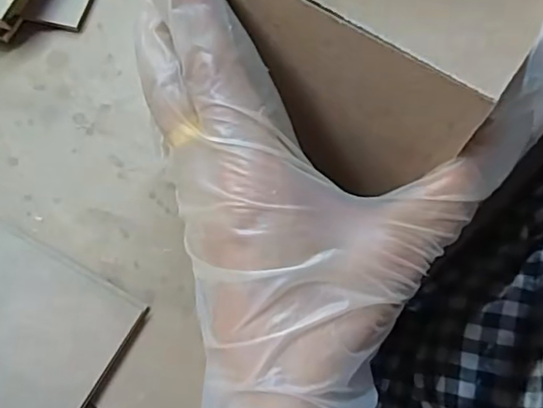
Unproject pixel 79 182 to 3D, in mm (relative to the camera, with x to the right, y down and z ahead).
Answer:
(-89, -10, 247)

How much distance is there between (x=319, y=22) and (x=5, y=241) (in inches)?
6.14

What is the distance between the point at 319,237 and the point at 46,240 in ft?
0.435

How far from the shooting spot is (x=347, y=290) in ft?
0.537

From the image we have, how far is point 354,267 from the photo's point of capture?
16.5 cm

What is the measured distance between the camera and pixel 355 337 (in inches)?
6.52

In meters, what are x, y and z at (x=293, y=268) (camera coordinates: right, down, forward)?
(0.006, 0.019, 0.162)

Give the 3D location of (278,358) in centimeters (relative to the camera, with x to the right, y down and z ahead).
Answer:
(0.2, 4.7, 16.2)

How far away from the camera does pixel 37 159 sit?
250 mm

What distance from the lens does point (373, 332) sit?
0.168 meters

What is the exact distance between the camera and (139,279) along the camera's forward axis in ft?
0.753

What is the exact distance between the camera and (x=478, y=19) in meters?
0.162

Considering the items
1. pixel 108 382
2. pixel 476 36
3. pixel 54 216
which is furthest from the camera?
pixel 54 216

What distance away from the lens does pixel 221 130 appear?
6.53 inches

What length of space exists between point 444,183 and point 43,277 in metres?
0.160

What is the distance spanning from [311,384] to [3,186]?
0.170 m

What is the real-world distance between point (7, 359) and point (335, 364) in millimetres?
131

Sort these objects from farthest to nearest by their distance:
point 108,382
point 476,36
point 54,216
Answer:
1. point 54,216
2. point 108,382
3. point 476,36

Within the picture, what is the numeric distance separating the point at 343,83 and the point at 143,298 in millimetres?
118

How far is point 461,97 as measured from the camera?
0.508ft

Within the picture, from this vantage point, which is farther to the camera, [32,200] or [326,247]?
[32,200]

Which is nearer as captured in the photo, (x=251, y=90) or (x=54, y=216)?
(x=251, y=90)
